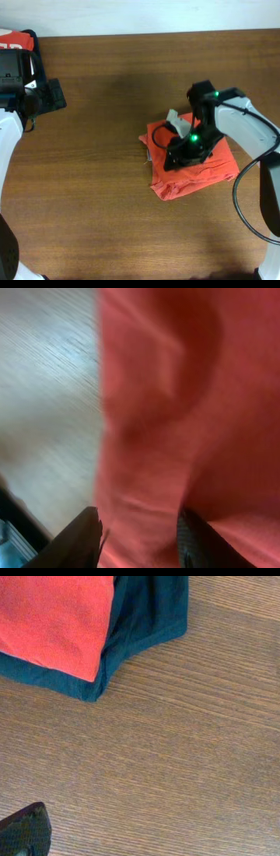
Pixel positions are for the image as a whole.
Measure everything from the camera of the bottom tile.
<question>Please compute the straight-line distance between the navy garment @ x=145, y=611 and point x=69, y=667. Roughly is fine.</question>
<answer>I'd say 10 cm.</answer>
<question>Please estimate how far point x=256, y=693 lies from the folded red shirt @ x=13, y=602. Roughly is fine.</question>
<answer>It's about 20 cm.</answer>
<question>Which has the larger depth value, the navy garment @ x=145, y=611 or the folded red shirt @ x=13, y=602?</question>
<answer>the navy garment</answer>
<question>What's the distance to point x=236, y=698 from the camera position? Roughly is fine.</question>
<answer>Roughly 25 cm from the viewpoint.</answer>
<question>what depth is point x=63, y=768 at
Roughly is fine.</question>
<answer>Close to 26 cm.</answer>
